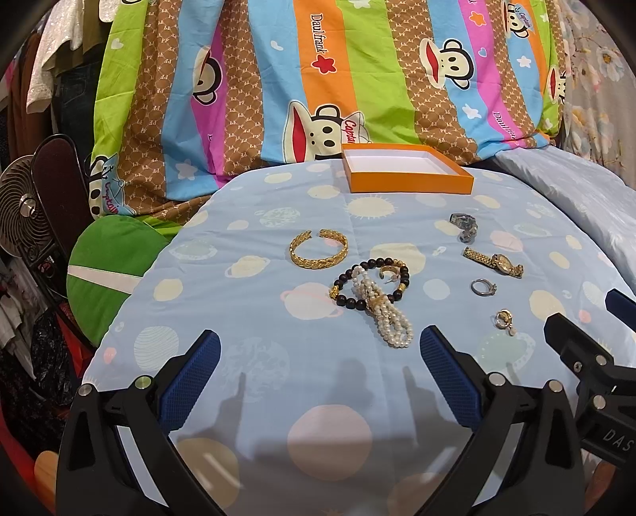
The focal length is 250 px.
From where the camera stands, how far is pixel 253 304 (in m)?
0.197

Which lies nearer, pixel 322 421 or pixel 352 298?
pixel 322 421

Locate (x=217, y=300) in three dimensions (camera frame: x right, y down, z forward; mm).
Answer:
(-89, 38, 203)

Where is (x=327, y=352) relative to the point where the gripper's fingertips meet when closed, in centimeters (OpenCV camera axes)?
(0.7, 2.9, 2.6)

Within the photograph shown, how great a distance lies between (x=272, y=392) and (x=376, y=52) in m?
0.770

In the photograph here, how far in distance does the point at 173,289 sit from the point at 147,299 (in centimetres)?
3.3

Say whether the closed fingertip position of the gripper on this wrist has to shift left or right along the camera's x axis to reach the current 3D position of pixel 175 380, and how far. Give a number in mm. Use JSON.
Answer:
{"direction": "left", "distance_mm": 49}

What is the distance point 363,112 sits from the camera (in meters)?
0.523

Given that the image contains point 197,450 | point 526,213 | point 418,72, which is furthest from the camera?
point 418,72

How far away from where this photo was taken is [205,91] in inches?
20.63

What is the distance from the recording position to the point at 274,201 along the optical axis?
34.9 centimetres

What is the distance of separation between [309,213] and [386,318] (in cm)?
18.8

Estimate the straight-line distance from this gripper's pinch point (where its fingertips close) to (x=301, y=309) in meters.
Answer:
0.060

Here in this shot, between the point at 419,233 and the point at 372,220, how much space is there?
6.0cm

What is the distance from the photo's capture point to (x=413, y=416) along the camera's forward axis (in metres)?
0.114

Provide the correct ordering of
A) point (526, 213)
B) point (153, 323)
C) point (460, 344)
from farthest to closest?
point (526, 213), point (153, 323), point (460, 344)

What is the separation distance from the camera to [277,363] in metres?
0.153

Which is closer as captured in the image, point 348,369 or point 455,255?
point 348,369

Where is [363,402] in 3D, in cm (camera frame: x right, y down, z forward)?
(2.7, 8.7, 12.6)

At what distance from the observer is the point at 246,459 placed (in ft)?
0.328

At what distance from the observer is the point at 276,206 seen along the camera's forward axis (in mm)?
336

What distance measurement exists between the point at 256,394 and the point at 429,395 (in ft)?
0.357

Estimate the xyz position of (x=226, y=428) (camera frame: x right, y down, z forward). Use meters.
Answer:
(-0.056, 0.105, 0.115)

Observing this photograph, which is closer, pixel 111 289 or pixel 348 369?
pixel 348 369

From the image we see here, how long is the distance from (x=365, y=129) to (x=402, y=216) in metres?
0.366

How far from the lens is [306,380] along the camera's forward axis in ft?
0.466

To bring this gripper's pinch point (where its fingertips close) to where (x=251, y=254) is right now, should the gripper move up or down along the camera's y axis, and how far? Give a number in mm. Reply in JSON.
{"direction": "up", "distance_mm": 39}
